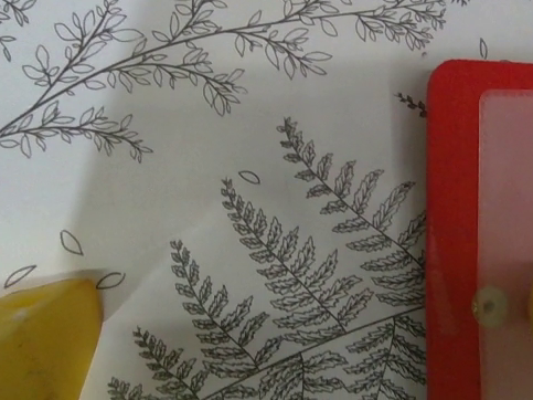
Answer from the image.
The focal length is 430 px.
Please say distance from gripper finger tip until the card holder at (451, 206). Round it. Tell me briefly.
Distance from the claw tips to the card holder at (451, 206) is estimated at 4 centimetres.
